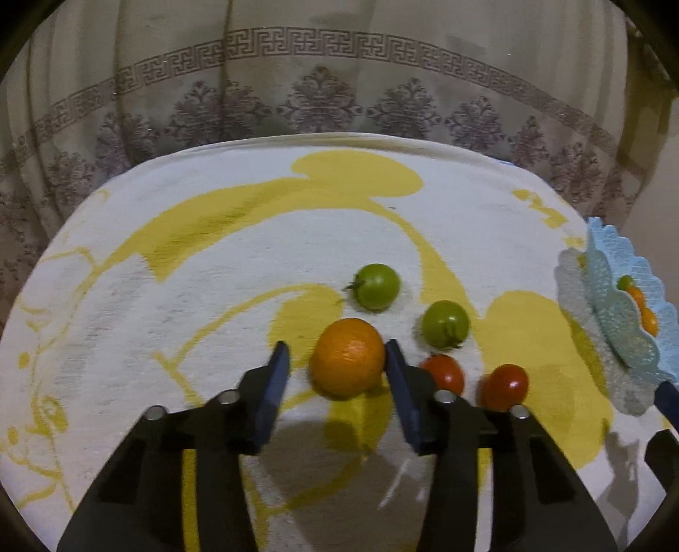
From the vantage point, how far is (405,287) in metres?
0.18

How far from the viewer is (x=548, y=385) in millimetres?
124

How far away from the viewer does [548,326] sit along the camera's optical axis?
155mm

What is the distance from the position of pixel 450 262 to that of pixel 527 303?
0.07 m

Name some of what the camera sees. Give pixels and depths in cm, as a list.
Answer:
- orange [347, 358]: 10.9 cm

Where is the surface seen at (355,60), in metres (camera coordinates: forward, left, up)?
(0.301, -0.029, 0.342)

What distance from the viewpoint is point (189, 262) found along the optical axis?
169 mm

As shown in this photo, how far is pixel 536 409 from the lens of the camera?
11.5cm

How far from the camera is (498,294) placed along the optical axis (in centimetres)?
17.5

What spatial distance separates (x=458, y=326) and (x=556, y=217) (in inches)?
10.81

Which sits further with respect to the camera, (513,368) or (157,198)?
(157,198)

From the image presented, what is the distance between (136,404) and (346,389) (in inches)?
4.62

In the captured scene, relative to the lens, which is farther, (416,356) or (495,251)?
(495,251)

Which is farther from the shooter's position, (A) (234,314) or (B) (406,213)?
(B) (406,213)

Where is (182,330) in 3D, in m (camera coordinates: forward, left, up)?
(0.136, 0.093, -0.030)

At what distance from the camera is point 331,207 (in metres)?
0.23

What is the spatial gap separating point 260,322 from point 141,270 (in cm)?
10.7

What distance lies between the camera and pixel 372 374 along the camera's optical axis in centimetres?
11.1
